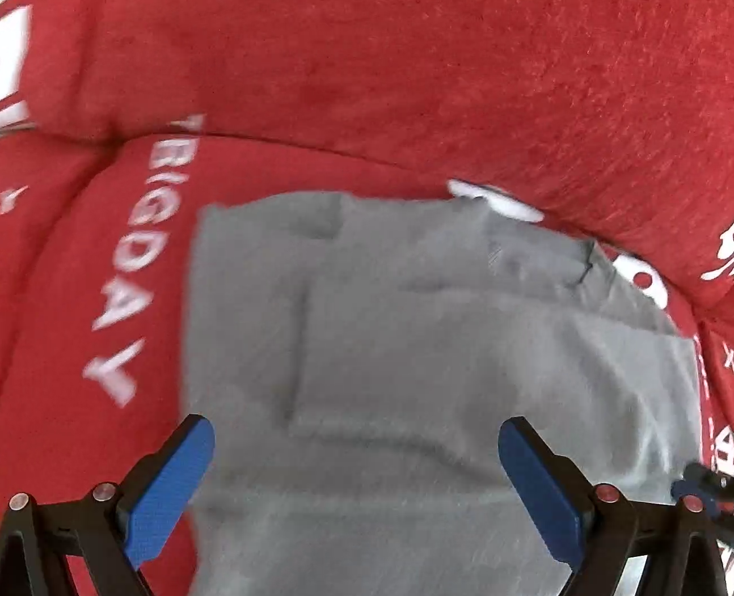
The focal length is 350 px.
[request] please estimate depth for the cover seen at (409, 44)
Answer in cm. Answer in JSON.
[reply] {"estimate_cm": 15.5}
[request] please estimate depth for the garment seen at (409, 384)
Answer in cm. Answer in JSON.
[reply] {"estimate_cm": 17.5}
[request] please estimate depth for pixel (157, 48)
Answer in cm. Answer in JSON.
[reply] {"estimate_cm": 14.9}
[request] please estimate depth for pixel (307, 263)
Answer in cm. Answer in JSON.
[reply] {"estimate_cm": 19.1}
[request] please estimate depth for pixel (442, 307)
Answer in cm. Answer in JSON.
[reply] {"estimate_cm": 20.2}
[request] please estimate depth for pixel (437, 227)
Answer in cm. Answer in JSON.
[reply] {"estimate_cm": 22.9}
